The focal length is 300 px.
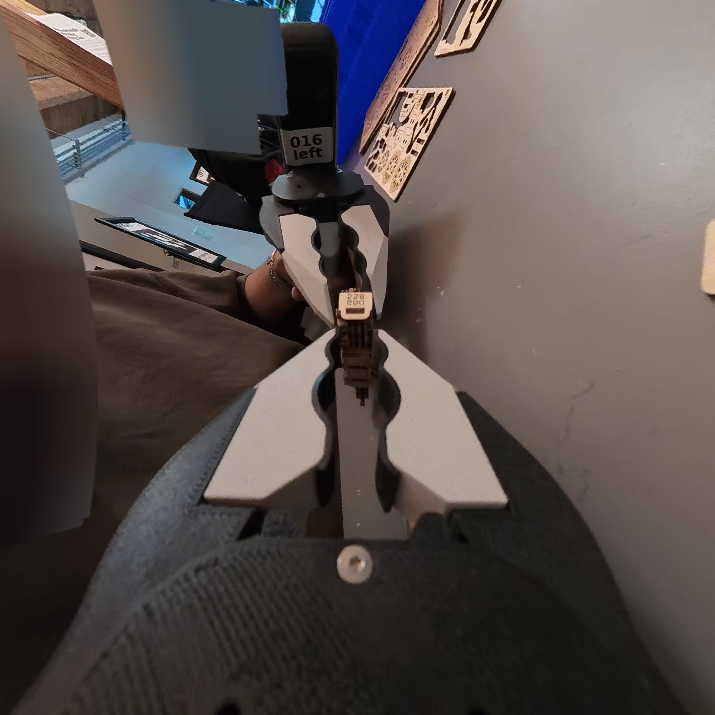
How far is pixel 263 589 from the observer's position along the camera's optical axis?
0.154ft

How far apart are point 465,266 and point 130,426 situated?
25.5 centimetres

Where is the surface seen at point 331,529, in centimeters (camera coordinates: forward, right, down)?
(22.1, -1.9, 12.7)

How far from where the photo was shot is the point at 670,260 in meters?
0.09

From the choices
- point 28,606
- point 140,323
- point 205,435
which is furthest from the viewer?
point 140,323

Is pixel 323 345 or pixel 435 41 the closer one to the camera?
pixel 323 345

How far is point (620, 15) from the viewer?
0.13 metres

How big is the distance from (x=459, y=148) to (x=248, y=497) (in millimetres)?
252

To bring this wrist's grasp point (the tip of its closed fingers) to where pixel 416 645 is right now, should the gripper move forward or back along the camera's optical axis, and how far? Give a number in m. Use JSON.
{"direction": "back", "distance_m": 0.111}

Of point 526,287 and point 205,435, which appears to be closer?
point 205,435

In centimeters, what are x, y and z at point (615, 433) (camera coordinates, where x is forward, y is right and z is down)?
(9.0, 7.8, 2.3)

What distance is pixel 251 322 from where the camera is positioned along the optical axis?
17.57 inches

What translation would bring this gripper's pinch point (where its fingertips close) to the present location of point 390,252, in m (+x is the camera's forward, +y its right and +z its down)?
(0.118, 0.029, -0.080)

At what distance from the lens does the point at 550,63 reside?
0.16 m

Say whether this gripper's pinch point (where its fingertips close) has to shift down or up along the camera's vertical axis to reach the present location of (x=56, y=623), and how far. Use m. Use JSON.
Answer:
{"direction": "down", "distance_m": 0.151}

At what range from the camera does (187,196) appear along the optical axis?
457.0 cm

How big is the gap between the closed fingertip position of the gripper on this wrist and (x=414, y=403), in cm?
7.2

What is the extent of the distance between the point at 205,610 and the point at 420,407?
0.208 ft

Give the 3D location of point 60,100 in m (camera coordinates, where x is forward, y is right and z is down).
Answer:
(3.287, -3.258, -2.814)

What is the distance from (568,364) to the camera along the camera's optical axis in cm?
10.8

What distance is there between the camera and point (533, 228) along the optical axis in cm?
13.8

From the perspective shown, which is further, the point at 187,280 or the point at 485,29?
the point at 187,280

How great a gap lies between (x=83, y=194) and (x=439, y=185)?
5.04 metres

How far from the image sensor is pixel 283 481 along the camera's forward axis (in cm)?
6.7

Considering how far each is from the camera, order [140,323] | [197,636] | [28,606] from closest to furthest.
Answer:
[197,636]
[28,606]
[140,323]

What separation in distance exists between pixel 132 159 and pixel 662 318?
20.013 feet

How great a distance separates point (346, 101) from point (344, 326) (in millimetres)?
484
